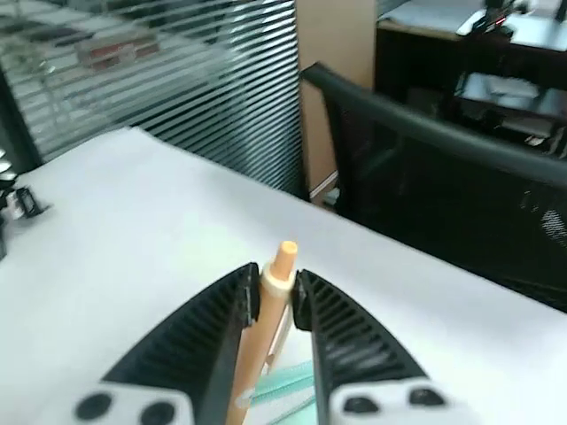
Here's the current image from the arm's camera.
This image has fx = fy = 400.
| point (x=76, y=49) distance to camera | 638 millimeters |
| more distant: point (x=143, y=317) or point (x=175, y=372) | Point (x=143, y=317) |
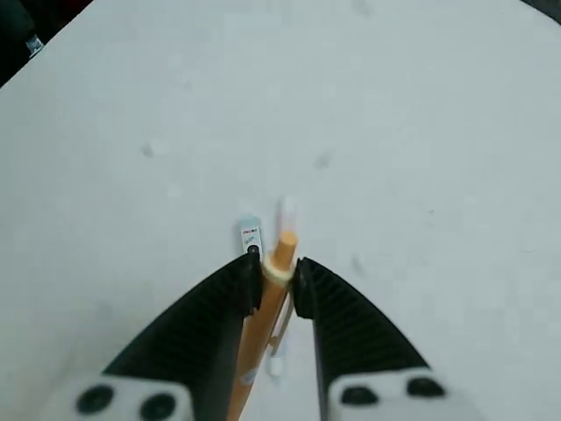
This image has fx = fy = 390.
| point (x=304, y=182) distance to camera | 337 millimeters |
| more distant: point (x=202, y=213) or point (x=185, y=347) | Point (x=202, y=213) |
